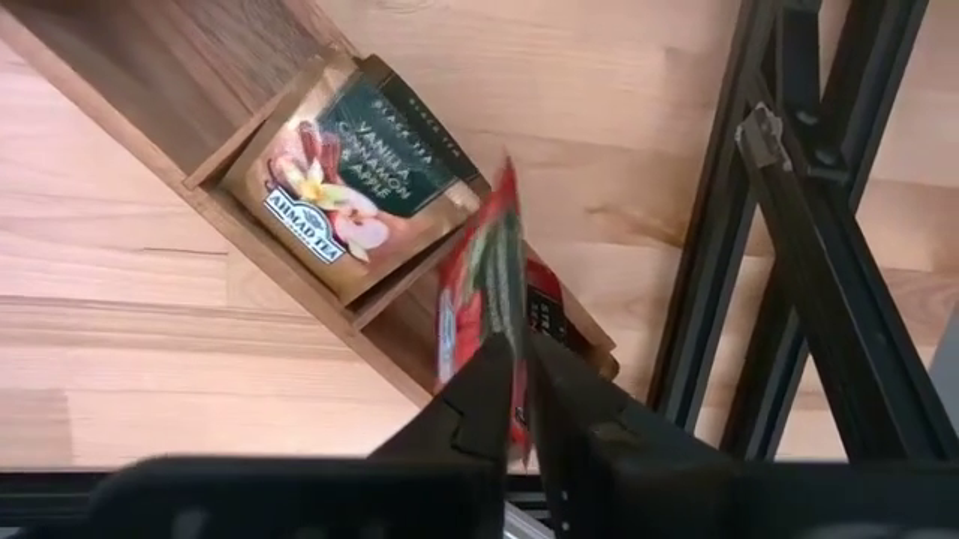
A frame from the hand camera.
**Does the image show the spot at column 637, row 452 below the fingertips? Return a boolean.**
True.

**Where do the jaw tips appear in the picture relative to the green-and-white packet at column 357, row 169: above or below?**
The jaw tips appear below the green-and-white packet at column 357, row 169 in the picture.

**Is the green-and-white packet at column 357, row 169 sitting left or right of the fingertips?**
I'd say left.

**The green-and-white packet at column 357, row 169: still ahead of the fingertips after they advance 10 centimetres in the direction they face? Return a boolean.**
false

